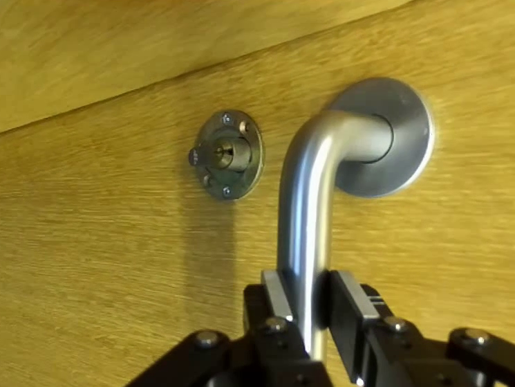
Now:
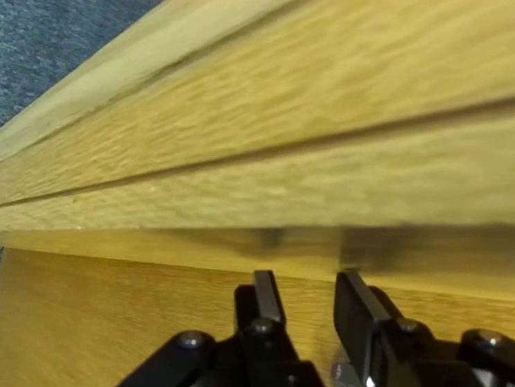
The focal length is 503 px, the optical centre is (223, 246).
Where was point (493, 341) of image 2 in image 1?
on the gripper
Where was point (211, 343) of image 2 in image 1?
on the gripper
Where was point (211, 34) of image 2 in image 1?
out of view
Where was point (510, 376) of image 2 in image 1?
on the gripper
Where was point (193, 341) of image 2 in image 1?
on the gripper
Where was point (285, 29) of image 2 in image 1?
out of view
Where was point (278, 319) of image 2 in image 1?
on the gripper
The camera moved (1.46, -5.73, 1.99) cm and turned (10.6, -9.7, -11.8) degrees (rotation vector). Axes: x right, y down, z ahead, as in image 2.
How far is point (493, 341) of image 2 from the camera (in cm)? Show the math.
Same point in image 1: it moves with the camera, so can't triangulate
Depth ≈ 11.9 cm
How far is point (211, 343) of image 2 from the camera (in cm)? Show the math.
Same point in image 1: it moves with the camera, so can't triangulate
Depth ≈ 11.8 cm
